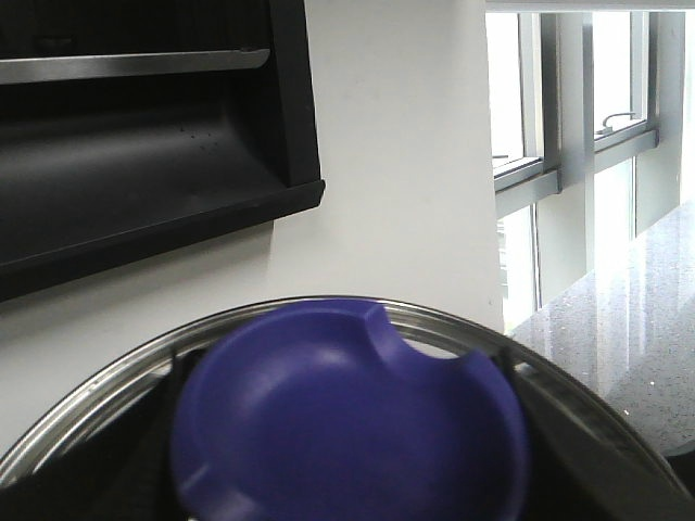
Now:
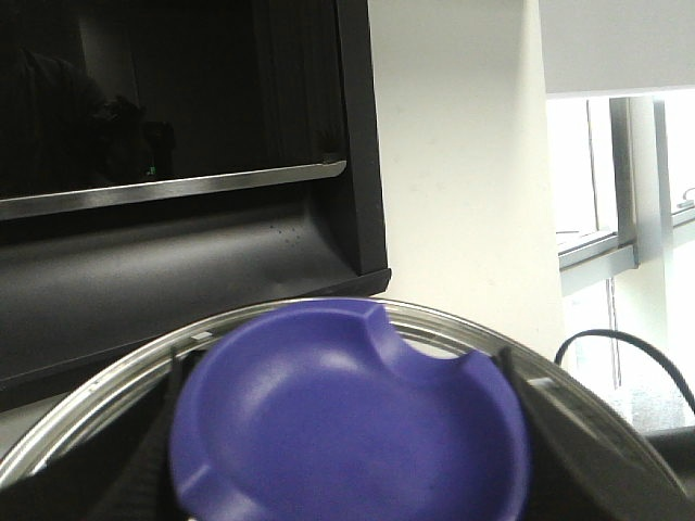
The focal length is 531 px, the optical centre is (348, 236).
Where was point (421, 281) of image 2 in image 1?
[356, 198]
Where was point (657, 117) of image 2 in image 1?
[586, 40]
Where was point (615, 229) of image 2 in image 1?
[541, 155]
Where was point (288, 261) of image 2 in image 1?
[204, 169]
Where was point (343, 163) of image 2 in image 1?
[266, 52]
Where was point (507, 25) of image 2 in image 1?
out of view
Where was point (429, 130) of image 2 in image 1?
[364, 28]
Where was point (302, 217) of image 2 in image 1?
[219, 120]
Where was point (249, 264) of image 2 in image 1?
[156, 172]
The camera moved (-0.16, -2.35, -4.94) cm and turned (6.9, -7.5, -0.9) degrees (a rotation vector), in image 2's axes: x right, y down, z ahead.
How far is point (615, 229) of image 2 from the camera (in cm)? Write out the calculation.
Same point in image 1: (541, 155)
Lens distortion: small
Without the rotation = (541, 155) rotated by (-6.9, 7.5, 0.9) degrees = (622, 221)
Disparity in y = 221 - 229 = -8 px, too small to triangulate
Depth: about 152.7 cm
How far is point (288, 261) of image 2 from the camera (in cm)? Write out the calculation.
Same point in image 1: (204, 169)
Lens distortion: small
Without the rotation = (204, 169) rotated by (-6.9, 7.5, 0.9) degrees = (278, 233)
Disparity in y = 233 - 261 = -28 px
Pixels from centre = 233 - 236 = -3 px
Depth = (focal length * move down - pixels from centre * move ahead) / disparity = (531 * (-2.35) - (-3) * (-4.94)) / (-28) = (-1247.85 - 14.82) / (-28) = -1262.67 / (-28) = 45.1 cm
